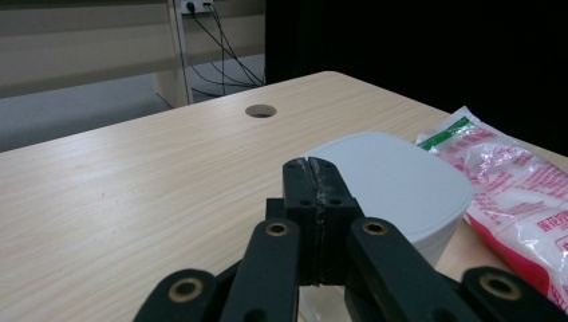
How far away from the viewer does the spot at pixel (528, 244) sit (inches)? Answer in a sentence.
From where the picture was taken, the spot at pixel (528, 244) is about 8.4 inches away.
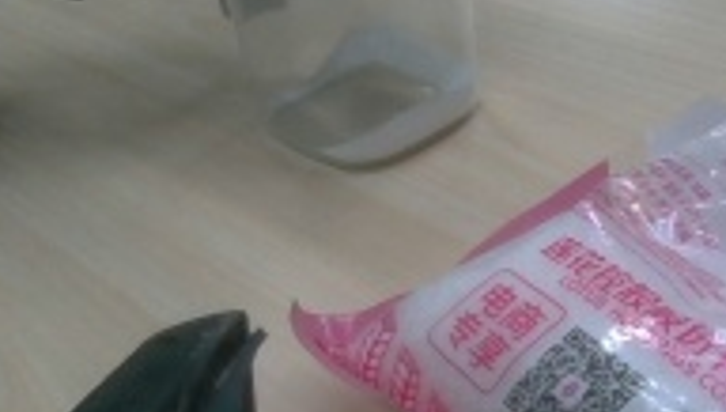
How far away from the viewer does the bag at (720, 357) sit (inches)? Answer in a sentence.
From where the picture was taken, the bag at (720, 357) is about 5.5 inches away.
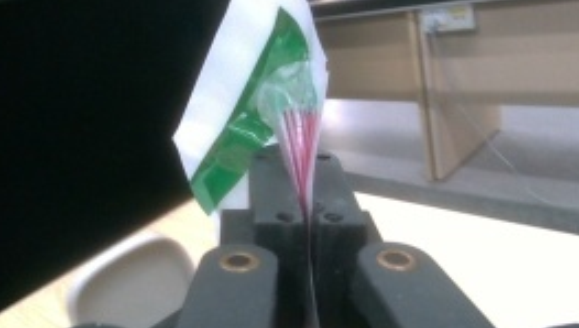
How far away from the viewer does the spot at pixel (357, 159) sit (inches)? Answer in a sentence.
From where the picture was taken, the spot at pixel (357, 159) is about 94.9 inches away.
